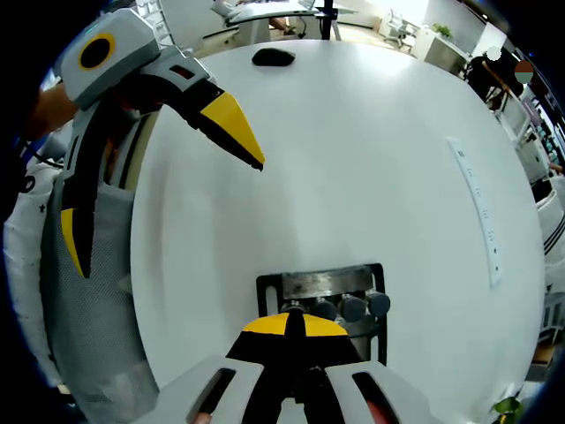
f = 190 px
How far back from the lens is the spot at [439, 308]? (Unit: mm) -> about 177 millimeters
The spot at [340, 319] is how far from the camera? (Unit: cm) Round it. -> about 14 centimeters
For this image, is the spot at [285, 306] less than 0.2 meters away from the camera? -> yes
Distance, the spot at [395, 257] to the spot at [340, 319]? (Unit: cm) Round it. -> about 11 centimeters
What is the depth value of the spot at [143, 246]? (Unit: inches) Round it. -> about 8 inches
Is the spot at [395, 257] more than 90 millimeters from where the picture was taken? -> yes
